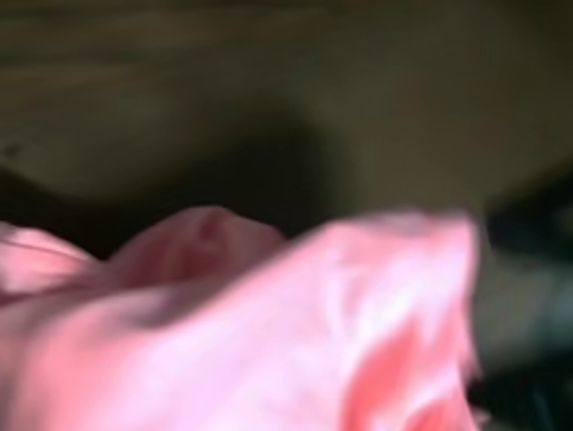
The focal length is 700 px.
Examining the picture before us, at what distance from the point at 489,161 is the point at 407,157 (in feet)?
0.199

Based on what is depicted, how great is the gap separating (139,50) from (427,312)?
0.155 metres

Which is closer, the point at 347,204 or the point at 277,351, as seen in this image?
the point at 277,351

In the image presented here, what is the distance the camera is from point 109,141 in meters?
0.280

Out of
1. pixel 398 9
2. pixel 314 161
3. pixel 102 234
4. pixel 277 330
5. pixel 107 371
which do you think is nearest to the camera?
pixel 107 371

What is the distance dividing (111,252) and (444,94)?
20.1 cm

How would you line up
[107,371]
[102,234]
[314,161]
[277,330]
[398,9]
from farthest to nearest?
[398,9]
[314,161]
[102,234]
[277,330]
[107,371]

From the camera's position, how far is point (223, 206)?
30.5 centimetres

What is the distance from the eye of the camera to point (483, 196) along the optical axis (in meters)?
0.392

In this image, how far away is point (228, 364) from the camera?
22.5cm

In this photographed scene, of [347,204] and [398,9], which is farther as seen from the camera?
[398,9]

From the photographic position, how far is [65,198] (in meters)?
0.269

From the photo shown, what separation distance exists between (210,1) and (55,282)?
148mm

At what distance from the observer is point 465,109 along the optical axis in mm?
389

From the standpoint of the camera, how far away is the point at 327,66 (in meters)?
0.341

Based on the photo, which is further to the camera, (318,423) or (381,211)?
(381,211)

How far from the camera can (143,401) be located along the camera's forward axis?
8.38 inches

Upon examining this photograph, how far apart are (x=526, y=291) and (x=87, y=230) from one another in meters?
0.254

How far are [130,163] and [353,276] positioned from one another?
104mm

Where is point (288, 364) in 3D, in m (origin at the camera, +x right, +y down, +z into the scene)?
(0.001, 0.050, 0.236)

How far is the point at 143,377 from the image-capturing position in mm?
212

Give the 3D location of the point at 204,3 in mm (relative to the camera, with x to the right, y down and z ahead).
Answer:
(-36, -92, 307)

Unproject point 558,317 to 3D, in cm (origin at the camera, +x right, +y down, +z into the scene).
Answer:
(16.0, 6.0, 41.6)
